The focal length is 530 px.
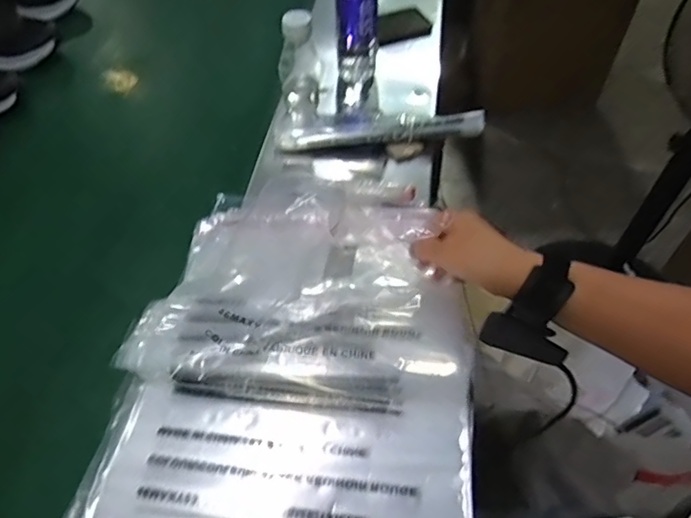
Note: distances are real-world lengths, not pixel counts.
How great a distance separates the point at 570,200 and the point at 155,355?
1.460 meters

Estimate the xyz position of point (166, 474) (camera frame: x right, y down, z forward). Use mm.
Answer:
(-140, 169, 395)

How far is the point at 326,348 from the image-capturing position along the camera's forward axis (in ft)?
1.426

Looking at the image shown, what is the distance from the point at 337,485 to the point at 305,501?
2.7cm

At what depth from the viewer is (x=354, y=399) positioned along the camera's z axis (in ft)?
1.409

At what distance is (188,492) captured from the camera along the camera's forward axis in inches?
15.18

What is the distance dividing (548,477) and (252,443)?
79.1 cm

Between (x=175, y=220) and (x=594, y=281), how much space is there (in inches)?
24.04

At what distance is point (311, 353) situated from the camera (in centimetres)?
43.5

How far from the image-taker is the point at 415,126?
74.3 cm

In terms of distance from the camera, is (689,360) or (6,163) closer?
(689,360)

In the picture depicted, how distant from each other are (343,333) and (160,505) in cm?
19.9

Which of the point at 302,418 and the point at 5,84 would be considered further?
the point at 5,84

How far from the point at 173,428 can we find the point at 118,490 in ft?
0.202

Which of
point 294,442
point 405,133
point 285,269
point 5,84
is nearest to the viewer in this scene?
point 294,442

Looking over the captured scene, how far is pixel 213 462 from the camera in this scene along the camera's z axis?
0.402m

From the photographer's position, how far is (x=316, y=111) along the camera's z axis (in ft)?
2.686

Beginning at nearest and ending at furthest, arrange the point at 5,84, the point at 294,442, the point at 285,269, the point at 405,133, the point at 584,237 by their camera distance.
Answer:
1. the point at 294,442
2. the point at 285,269
3. the point at 405,133
4. the point at 5,84
5. the point at 584,237

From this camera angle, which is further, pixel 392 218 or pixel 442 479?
pixel 392 218

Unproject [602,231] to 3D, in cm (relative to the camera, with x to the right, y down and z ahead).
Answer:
(67.8, -6.7, 147.8)

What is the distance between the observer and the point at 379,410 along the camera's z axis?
0.427 m

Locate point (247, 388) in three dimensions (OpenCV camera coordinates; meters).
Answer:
(-0.084, 0.110, 0.437)

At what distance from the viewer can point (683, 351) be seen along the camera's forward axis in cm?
42.0
